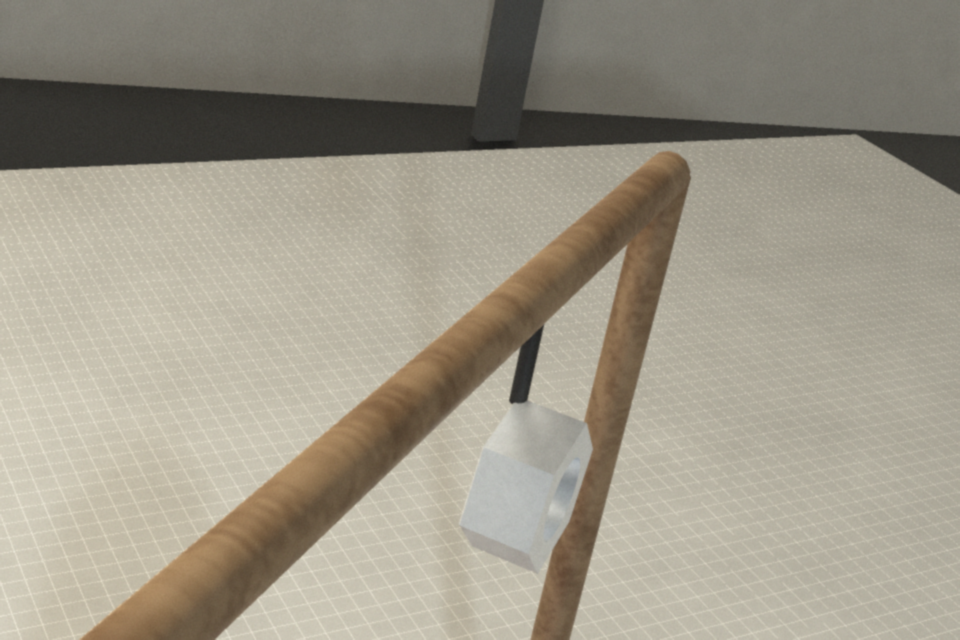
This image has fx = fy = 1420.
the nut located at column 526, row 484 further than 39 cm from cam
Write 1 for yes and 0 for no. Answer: 0
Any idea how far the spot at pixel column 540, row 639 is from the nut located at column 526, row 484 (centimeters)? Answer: 12.8
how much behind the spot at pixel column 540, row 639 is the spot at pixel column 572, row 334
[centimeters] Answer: 35.6
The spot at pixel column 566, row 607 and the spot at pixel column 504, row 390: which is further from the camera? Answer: spot at pixel column 504, row 390
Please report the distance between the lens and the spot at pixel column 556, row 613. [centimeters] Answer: 35.4
